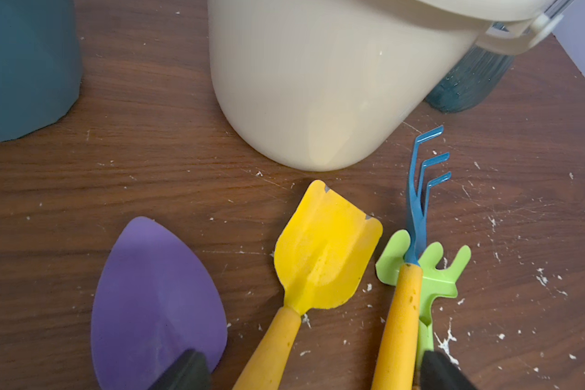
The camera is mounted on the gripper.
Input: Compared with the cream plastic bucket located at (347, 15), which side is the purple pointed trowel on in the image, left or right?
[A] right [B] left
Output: [B]
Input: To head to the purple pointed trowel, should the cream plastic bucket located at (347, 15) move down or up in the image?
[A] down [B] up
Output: [A]
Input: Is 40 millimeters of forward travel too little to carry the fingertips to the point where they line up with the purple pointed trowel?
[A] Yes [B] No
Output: [A]
